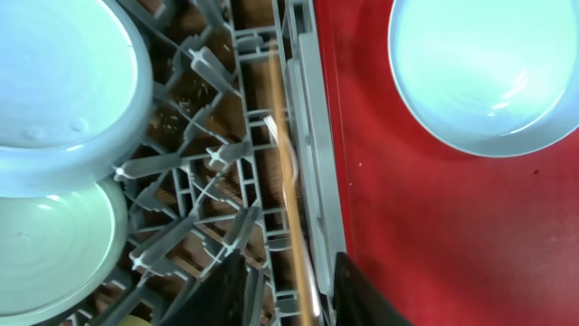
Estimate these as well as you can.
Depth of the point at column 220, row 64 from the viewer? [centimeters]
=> 18.1 cm
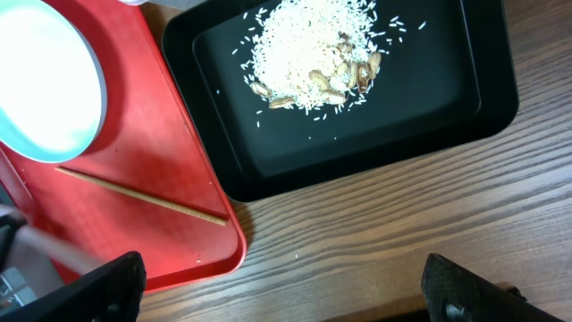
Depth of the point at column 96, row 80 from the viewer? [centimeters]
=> 30.9 cm
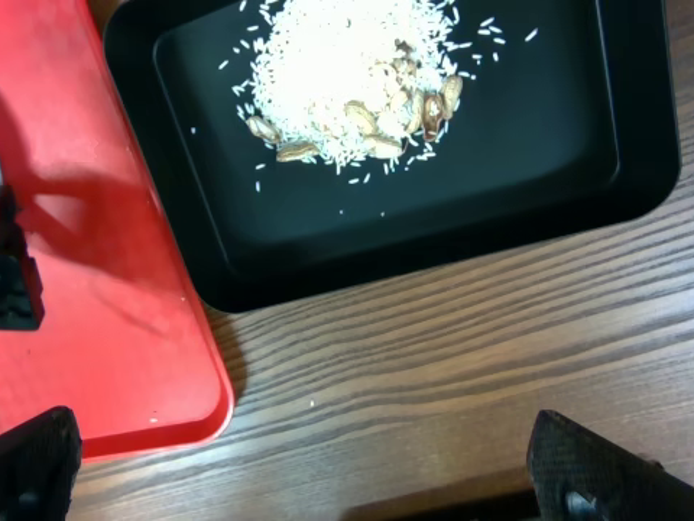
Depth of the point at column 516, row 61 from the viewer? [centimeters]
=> 26.7 cm
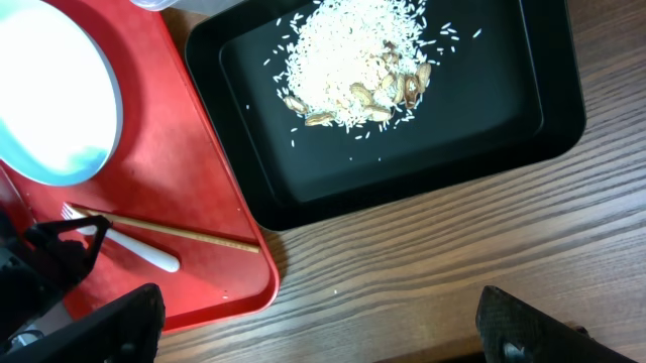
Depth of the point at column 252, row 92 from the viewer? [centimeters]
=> 30.3 cm
